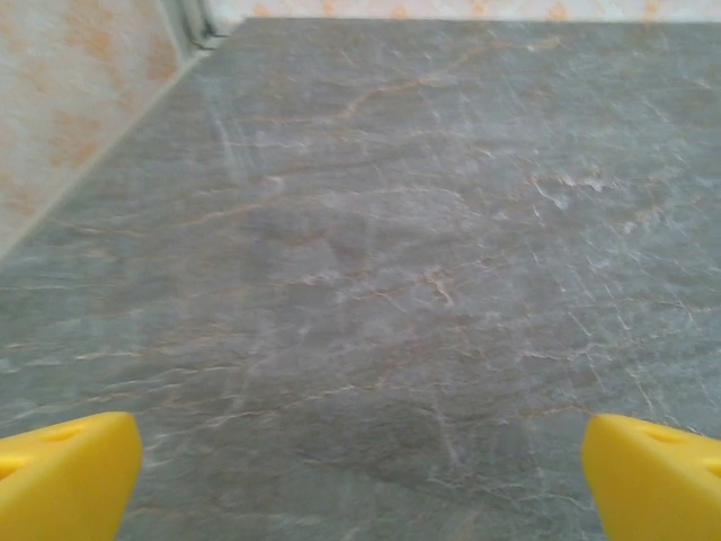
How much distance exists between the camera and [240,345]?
187mm

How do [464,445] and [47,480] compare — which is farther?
[464,445]

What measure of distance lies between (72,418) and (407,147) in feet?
0.716

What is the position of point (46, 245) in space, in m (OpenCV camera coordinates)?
(-0.168, -0.014, 0.239)

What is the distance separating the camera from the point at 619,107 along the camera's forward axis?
28.0 centimetres

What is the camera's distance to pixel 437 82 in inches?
12.51

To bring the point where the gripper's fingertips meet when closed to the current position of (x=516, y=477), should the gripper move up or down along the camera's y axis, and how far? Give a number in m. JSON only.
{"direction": "down", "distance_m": 0.033}

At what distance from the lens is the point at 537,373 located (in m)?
0.168

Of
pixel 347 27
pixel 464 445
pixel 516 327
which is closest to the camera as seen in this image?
pixel 464 445

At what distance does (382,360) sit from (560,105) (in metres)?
0.218

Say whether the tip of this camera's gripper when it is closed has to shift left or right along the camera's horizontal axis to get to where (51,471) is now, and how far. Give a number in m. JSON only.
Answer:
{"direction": "left", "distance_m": 0.050}

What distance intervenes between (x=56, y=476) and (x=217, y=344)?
11.9 cm

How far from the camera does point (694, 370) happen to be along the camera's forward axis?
0.538ft

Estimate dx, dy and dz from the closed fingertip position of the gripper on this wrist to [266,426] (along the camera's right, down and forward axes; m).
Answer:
(-0.034, 0.023, 0.070)

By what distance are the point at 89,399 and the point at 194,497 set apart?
64 mm

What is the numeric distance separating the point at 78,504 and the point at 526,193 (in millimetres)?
226

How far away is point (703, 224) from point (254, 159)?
0.243 m

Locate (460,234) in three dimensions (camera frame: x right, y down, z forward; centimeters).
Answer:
(5.2, -1.8, 21.8)

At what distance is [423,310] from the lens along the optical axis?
0.628 ft

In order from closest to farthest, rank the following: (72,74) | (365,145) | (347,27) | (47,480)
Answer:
1. (47,480)
2. (365,145)
3. (72,74)
4. (347,27)

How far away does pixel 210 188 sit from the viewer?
10.19 inches

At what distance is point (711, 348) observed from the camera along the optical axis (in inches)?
6.65

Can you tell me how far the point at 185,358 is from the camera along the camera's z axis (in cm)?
18.5

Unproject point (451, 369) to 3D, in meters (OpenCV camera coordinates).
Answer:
(0.037, 0.038, 0.173)

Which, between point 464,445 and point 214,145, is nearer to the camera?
point 464,445

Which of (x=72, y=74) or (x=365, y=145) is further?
(x=72, y=74)

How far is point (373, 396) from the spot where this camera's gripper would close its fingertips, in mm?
76
